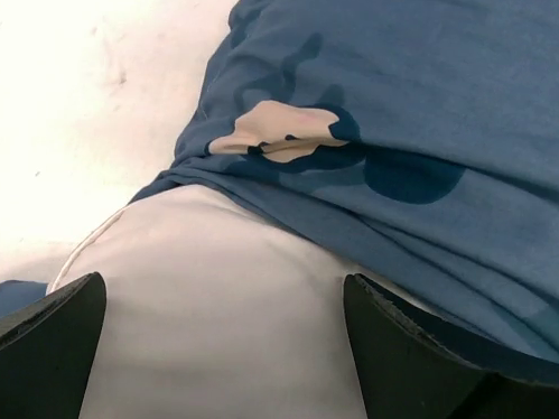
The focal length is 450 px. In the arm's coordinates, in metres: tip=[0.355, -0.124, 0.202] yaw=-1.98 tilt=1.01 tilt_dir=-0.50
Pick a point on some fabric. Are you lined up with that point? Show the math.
Fabric: pixel (398, 108)
Going straight down, the gripper lands at: (223, 282)
Offset right in the image ≈ 0.050 m
Offset up in the image ≈ 0.053 m
Image right, in the arm's axes = (cos(yaw), sin(yaw)) = (cos(-1.98), sin(-1.98)) = (-0.398, -0.917)
Image up, in the arm's axes = (-sin(yaw), cos(yaw)) = (0.917, -0.398)
Move = offset right × image right + offset up × image up = 0.050 × (-0.398, -0.917) + 0.053 × (0.917, -0.398) = (0.029, -0.067) m
New position = tip + move = (0.355, -0.124) + (0.029, -0.067) = (0.384, -0.191) m
Distance to move = √(0.029² + (-0.067)²) = 0.073 m
Lined up (within 0.02 m)? 0.073 ≥ 0.02, so no
